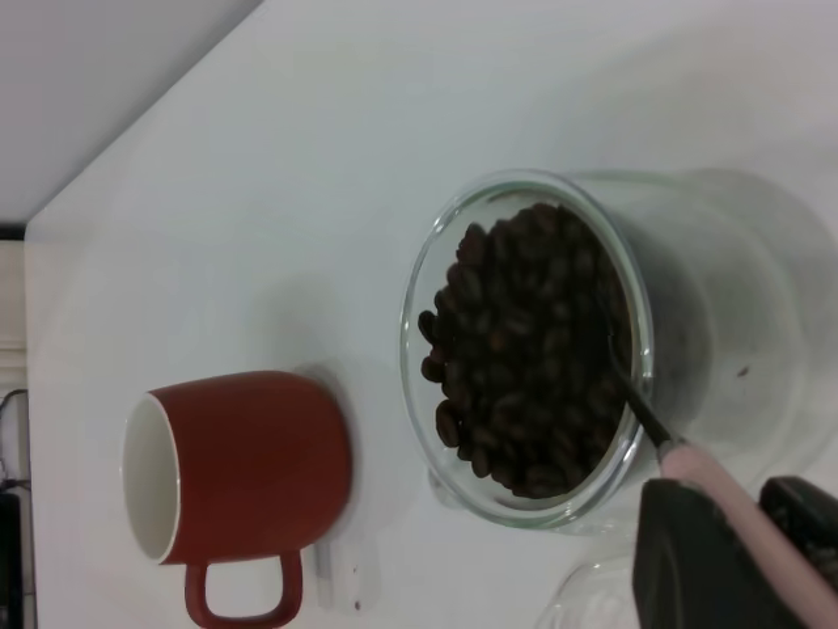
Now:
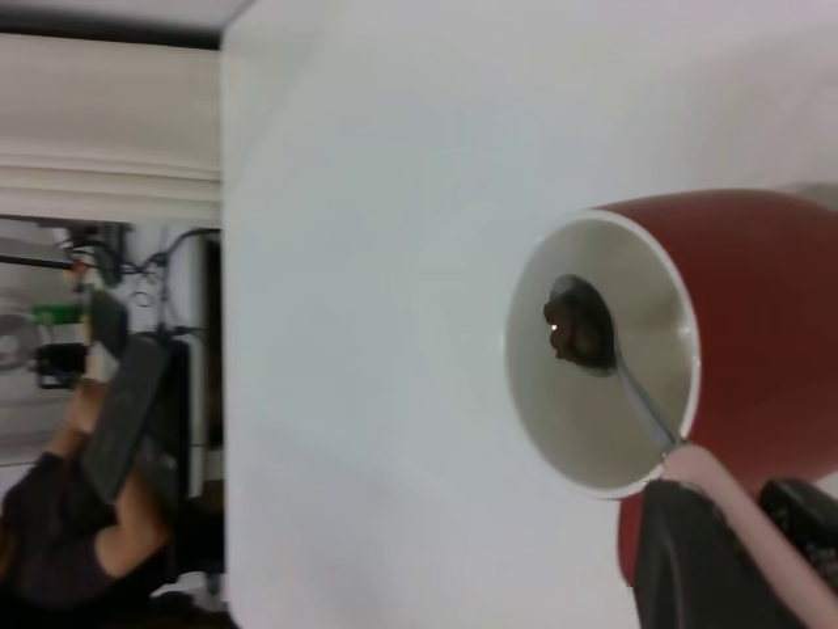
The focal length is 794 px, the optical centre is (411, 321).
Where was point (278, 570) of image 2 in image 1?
out of view
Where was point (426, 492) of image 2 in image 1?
[160, 599]
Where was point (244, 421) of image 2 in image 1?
[46, 562]
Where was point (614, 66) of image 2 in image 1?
[234, 286]
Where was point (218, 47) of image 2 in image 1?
[23, 238]
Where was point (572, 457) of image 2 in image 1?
[151, 546]
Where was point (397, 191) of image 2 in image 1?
[136, 362]
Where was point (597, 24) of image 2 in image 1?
[225, 258]
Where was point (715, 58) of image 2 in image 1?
[272, 287]
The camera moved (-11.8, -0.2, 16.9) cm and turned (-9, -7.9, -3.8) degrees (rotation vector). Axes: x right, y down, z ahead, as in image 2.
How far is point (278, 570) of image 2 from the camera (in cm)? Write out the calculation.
Same point in image 1: out of view, so can't triangulate
Depth ≈ 68.9 cm
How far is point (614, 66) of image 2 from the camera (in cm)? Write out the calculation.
Same point in image 1: (234, 286)
Lens distortion: small
Without the rotation = (234, 286) rotated by (9, 7.9, 3.8) degrees = (351, 153)
Parallax in x = 351 - 614 = -263 px
Pixels from centre = 351 - 411 = -60 px
Depth = (focal length * move right - pixels from centre * move ahead) / parallax = (794 * (-11.8) - (-60) * 16.9) / (-263) = (-9369.2 - (-1014)) / (-263) = -8355.2 / (-263) = 31.8 cm
